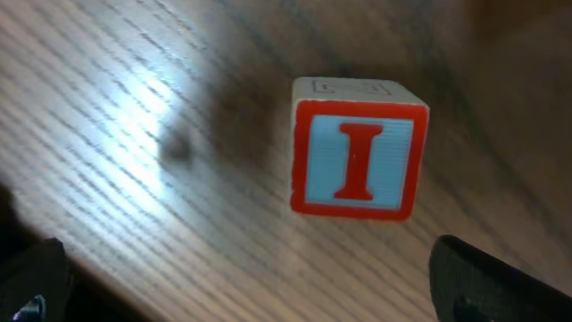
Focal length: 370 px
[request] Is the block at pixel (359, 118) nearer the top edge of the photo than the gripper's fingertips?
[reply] Yes.
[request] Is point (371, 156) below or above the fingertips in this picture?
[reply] In the picture, point (371, 156) is above the fingertips.
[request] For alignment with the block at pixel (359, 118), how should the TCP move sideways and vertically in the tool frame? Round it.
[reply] Translate 3 cm to the right and 4 cm up.
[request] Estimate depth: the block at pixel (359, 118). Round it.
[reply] I'd say 8 cm.
